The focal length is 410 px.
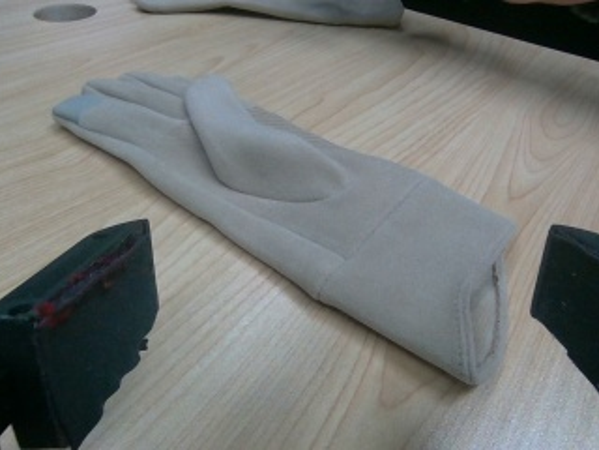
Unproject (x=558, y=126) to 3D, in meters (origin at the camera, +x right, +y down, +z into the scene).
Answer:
(0.166, -0.063, 0.255)

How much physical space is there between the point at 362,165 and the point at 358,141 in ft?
0.116

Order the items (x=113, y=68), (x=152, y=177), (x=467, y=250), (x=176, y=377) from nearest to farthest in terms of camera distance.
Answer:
(x=176, y=377), (x=467, y=250), (x=152, y=177), (x=113, y=68)

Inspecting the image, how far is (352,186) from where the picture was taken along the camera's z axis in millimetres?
187

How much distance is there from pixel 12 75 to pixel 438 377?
303 mm

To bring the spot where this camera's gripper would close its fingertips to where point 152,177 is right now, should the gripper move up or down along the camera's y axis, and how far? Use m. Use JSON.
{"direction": "up", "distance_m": 0.029}

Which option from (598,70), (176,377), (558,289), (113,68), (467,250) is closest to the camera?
(558,289)

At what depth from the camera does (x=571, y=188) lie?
8.20 inches

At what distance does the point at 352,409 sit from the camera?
12.0 cm

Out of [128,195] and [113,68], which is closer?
[128,195]

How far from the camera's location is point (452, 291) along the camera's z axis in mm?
149

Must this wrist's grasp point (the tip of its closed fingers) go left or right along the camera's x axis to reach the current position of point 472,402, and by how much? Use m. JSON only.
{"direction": "right", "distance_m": 0.041}

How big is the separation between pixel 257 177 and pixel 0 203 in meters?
0.111

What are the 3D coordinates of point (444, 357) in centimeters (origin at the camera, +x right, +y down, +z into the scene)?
(4.7, 4.2, 12.9)

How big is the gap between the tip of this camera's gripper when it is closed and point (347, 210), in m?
0.068

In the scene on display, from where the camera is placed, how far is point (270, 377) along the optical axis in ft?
0.414

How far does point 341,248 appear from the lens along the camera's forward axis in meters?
0.164

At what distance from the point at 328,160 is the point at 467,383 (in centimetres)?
10.7

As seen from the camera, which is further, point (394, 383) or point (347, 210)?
point (347, 210)

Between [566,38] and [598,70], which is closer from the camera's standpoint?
[598,70]

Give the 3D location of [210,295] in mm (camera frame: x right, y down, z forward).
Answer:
(-32, 25, 147)

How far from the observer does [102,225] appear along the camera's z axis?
16.9 centimetres

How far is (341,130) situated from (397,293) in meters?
0.119

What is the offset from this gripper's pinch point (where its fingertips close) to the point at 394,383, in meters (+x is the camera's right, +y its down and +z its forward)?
(0.018, 0.043, 0.015)

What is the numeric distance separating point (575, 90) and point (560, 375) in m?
0.253

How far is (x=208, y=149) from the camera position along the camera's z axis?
18.5 cm

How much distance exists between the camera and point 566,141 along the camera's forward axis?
24.3 centimetres
